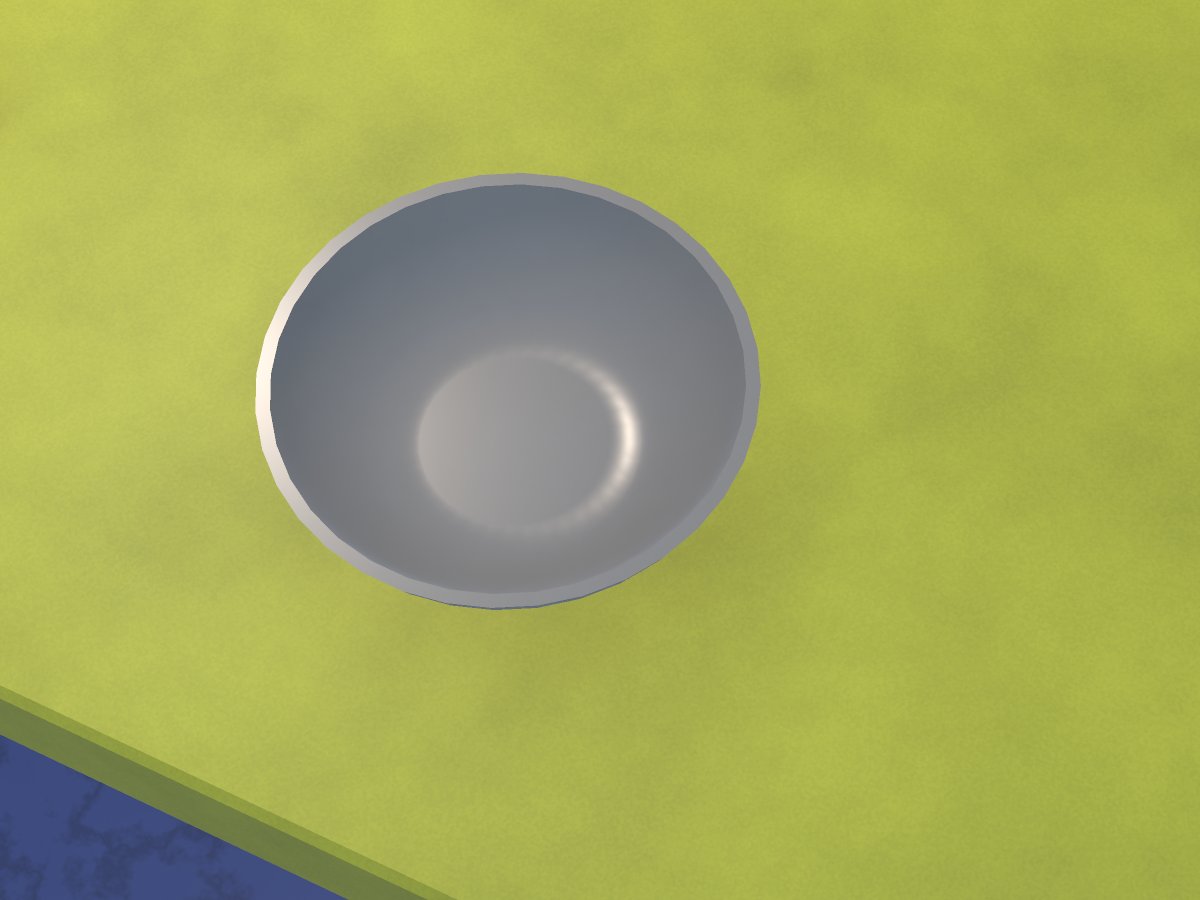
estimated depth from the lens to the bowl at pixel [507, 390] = 54.8 centimeters
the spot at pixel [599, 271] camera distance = 55.0 centimeters
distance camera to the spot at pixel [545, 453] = 54.0 centimeters
